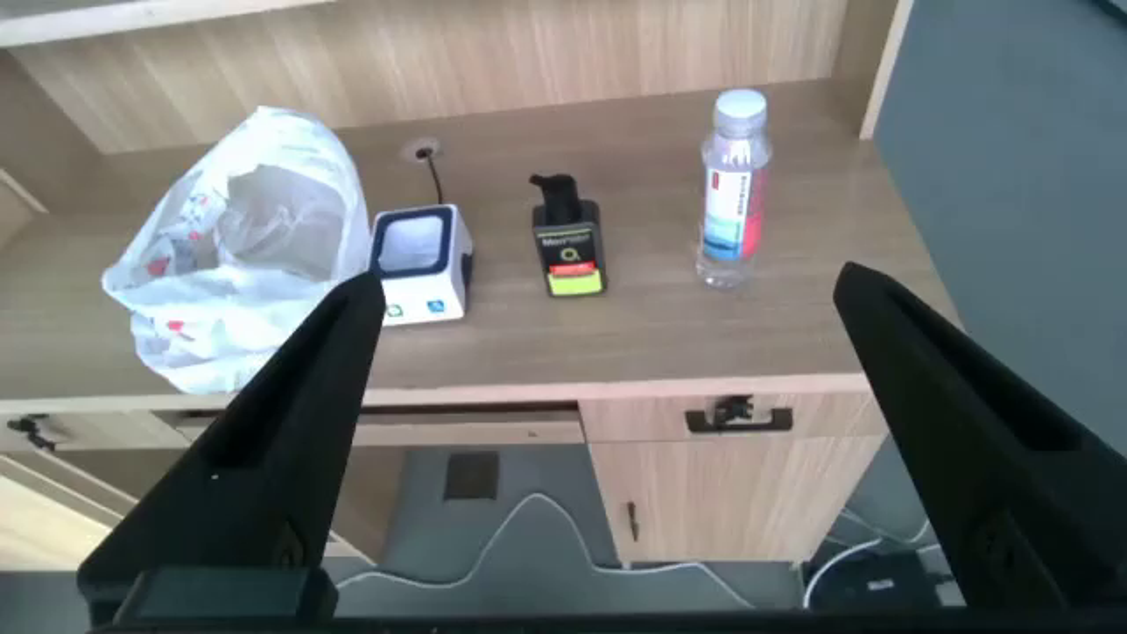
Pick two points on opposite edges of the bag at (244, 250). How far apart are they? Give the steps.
Actual size ~ 30.8 cm
Edge pixels: (137, 353), (346, 153)
Size in pixels = sqrt((346 - 137)**2 + (353 - 153)**2) = 289 px
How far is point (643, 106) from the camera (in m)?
0.803
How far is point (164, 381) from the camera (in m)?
0.610
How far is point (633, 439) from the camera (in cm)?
65.0
